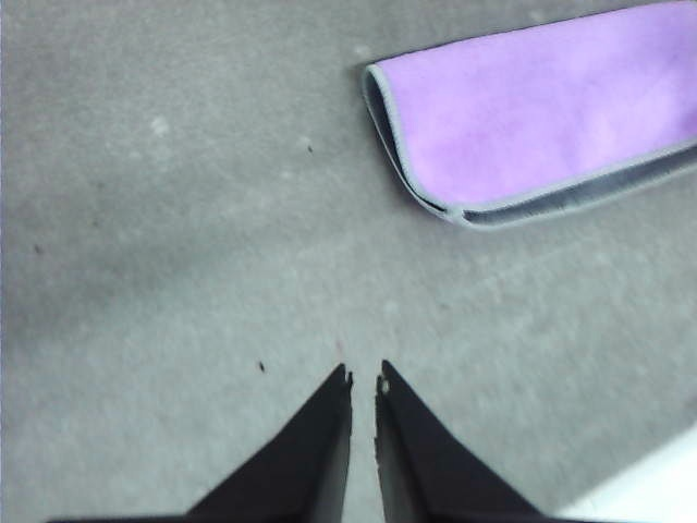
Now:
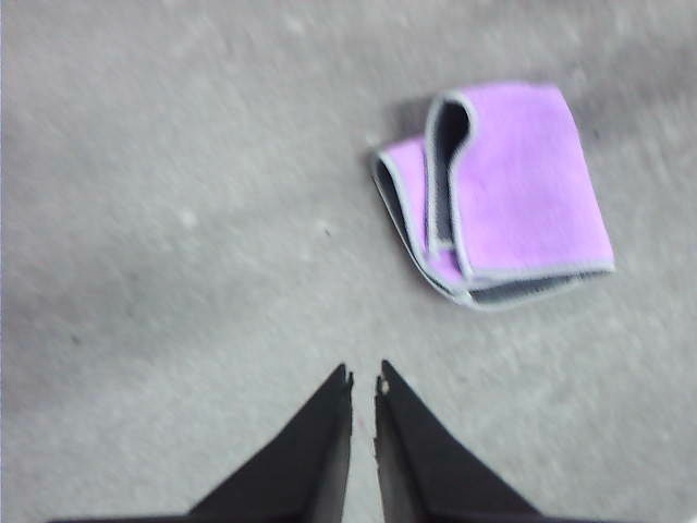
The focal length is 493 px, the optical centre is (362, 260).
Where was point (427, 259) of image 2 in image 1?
[419, 181]
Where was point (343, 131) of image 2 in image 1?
[330, 38]
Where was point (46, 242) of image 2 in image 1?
[4, 144]
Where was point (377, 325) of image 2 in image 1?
[359, 248]
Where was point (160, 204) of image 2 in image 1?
[128, 108]
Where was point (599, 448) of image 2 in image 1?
[575, 378]
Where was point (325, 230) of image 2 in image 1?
[307, 146]
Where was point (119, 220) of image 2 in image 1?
[83, 123]
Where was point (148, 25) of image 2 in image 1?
out of view
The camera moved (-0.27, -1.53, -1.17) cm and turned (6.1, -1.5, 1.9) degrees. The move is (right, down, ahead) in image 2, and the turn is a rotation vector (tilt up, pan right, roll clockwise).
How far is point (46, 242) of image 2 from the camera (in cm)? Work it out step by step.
In image 1: (4, 144)
Lens distortion: small
With the camera's turn undone = (4, 144) rotated by (-6.1, 1.5, -1.9) degrees = (27, 211)
Disparity in y = 211 - 242 = -31 px
Pixels from centre = 211 - 260 = -49 px
Depth = (focal length * move down - pixels from centre * move ahead) / disparity = (493 * (-1.53) - (-49) * (-1.17)) / (-31) = (-754.29 - 57.33) / (-31) = -811.62 / (-31) = 26.2 cm
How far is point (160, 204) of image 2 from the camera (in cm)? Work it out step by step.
In image 1: (128, 108)
Lens distortion: small
With the camera's turn undone = (128, 108) rotated by (-6.1, 1.5, -1.9) degrees = (145, 173)
Disparity in y = 173 - 204 = -31 px
Pixels from centre = 173 - 260 = -87 px
Depth = (focal length * move down - pixels from centre * move ahead) / disparity = (493 * (-1.53) - (-87) * (-1.17)) / (-31) = (-754.29 - 101.79) / (-31) = -856.08 / (-31) = 27.6 cm
